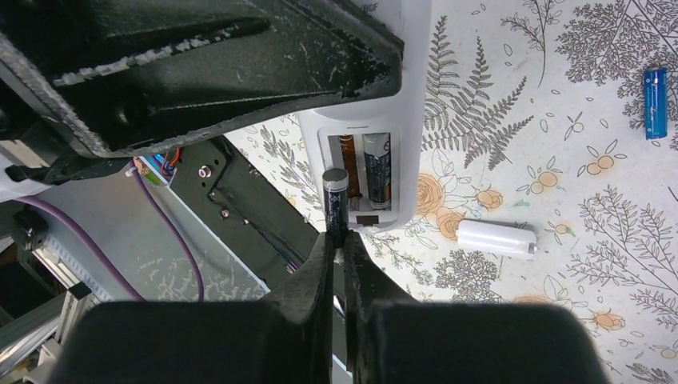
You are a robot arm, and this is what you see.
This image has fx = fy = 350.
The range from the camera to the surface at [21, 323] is 97.3 cm.
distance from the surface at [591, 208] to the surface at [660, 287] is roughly 8.0 cm
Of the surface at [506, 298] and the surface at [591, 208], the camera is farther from the surface at [506, 298].
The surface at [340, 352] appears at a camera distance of 9.8 cm.
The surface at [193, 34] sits 7.8 cm from the camera.
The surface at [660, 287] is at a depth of 25.7 cm.
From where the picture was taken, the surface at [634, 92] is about 21.9 cm away.
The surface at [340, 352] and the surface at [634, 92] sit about 25.0 cm from each other.
